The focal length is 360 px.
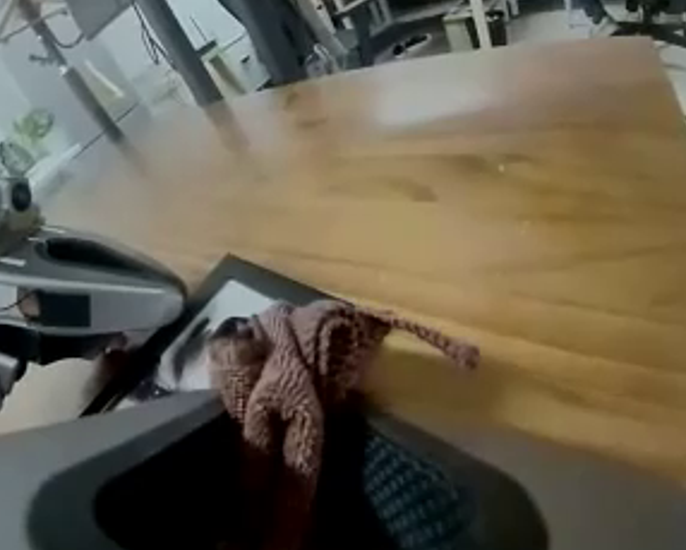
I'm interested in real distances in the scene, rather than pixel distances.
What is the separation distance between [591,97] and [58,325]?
36.7cm

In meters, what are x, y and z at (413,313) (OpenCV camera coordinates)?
(0.033, 0.018, 0.173)

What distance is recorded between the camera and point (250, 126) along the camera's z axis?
428 mm

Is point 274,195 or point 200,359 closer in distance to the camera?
point 200,359

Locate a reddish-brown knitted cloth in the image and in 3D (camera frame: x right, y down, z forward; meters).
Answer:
[291, 378], at (-0.013, 0.028, 0.095)

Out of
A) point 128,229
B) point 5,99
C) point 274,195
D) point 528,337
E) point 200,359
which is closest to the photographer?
point 528,337

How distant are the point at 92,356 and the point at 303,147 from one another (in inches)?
9.83

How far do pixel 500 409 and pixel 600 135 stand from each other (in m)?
0.180

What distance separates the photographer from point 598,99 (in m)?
0.215

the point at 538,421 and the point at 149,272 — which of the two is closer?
the point at 538,421

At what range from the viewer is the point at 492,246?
18.0 centimetres

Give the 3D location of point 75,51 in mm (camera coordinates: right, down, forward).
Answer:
(-833, -685, 813)

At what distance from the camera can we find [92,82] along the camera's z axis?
2.774ft

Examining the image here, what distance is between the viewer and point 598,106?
211mm

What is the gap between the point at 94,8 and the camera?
2.097ft

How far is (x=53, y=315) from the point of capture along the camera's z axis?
0.151m

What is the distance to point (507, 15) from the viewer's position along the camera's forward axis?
6.986 feet

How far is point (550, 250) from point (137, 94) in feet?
7.685
